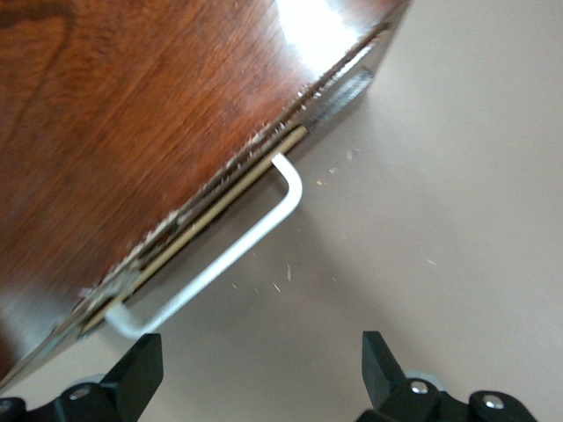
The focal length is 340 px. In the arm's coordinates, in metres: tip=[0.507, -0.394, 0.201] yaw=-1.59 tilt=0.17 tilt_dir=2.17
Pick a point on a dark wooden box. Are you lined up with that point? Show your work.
Dark wooden box: at (132, 105)
Going straight down, the gripper lands at: (302, 236)
Error right in the image: about -0.056 m
Error up in the image: about 0.112 m
Image right, in the arm's axes = (cos(yaw), sin(yaw)) = (cos(-1.59), sin(-1.59)) = (-0.019, -1.000)
Image up, in the arm's axes = (-sin(yaw), cos(yaw)) = (1.000, -0.019)
Move = error right * image right + error up * image up = -0.056 * (-0.019, -1.000) + 0.112 * (1.000, -0.019) = (0.113, 0.054) m
New position = tip + move = (0.507, -0.394) + (0.113, 0.054) = (0.620, -0.340) m
Length of the move = sqrt(0.113^2 + 0.054^2) = 0.125 m
Lined up (within 0.02 m)? 0.125 >= 0.02, so no
